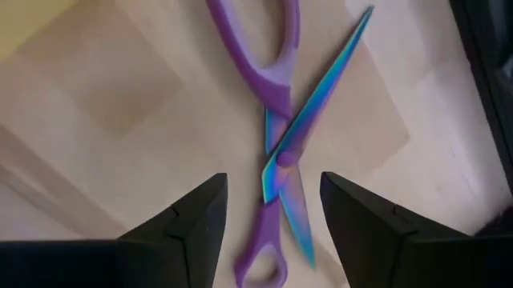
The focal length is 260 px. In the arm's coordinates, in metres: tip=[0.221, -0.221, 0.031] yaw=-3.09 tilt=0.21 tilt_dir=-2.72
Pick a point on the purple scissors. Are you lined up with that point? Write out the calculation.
Purple scissors: pixel (287, 133)
Spot straight below the gripper: (259, 155)
Offset right in the picture ≈ 0.014 m
Offset up in the picture ≈ 0.013 m
Picture right, in the arm's axes = (cos(yaw), sin(yaw)) = (cos(-3.09), sin(-3.09)) = (-0.999, -0.052)
Picture up, in the arm's axes = (-sin(yaw), cos(yaw)) = (0.052, -0.999)
Move = offset right * picture right + offset up * picture up = 0.014 * (-0.999, -0.052) + 0.013 * (0.052, -0.999) = (-0.013, -0.014) m
Target = tip + move = (0.221, -0.221) + (-0.013, -0.014) = (0.208, -0.235) m
Distance to move = sqrt((-0.013)^2 + (-0.014)^2) = 0.019 m
Lined up (within 0.02 m)? 0.019 < 0.02, so yes
